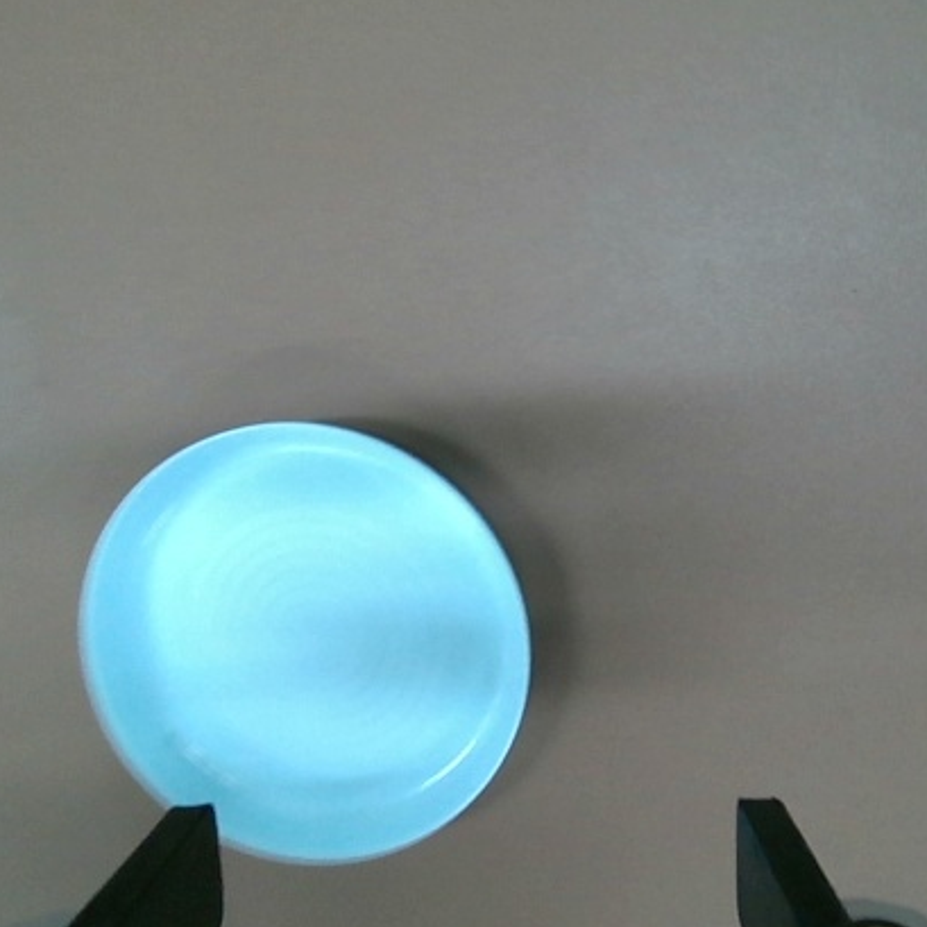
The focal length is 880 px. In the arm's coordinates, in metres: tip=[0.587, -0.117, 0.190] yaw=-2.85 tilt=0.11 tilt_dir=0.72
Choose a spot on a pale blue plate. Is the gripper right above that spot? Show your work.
Pale blue plate: pixel (307, 642)
Going straight down, the gripper lands at: (554, 565)
Gap right in the picture ~ -0.106 m
Gap up in the picture ~ -0.034 m
Picture right, in the arm's axes = (cos(yaw), sin(yaw)) = (cos(-2.85), sin(-2.85)) = (-0.958, -0.287)
Picture up, in the arm's axes = (-sin(yaw), cos(yaw)) = (0.287, -0.958)
Move = gap right * picture right + gap up * picture up = -0.106 * (-0.958, -0.287) + (-0.034) * (0.287, -0.958) = (0.092, 0.063) m
Target = tip + move = (0.587, -0.117) + (0.092, 0.063) = (0.679, -0.054) m
Distance to move = sqrt(0.092**2 + 0.063**2) = 0.112 m
Lined up (within 0.02 m)? 0.112 >= 0.02, so no
